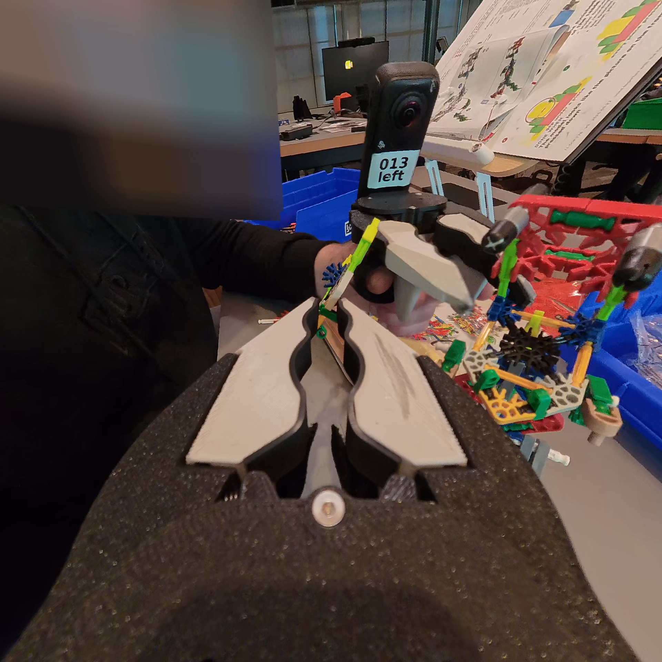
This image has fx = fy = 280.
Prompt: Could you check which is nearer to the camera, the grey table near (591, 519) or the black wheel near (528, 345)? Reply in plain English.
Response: The black wheel is closer to the camera.

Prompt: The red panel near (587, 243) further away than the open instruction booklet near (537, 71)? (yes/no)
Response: no

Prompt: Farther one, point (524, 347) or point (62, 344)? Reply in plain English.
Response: Point (62, 344) is farther.

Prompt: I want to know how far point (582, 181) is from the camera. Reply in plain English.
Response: The depth is 226.1cm.

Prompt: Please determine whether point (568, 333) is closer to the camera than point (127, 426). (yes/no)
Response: yes

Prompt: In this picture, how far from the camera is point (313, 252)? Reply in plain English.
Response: Its depth is about 37.6cm.

